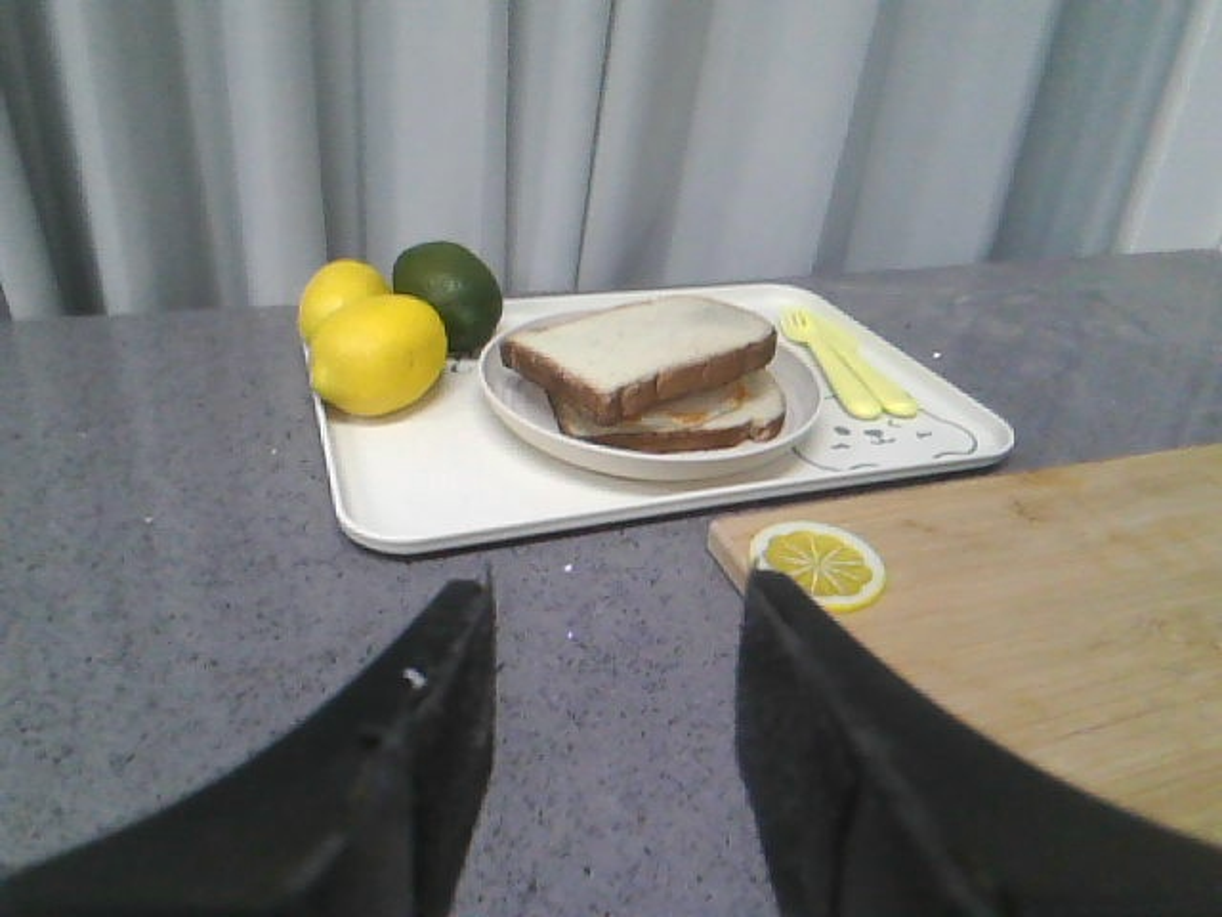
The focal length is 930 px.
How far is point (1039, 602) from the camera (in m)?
0.399
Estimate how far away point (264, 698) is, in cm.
34.3
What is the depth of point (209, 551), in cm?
41.5
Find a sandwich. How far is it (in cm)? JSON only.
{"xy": [663, 373], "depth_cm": 47.6}
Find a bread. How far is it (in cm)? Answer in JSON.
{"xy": [617, 362], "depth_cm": 49.0}
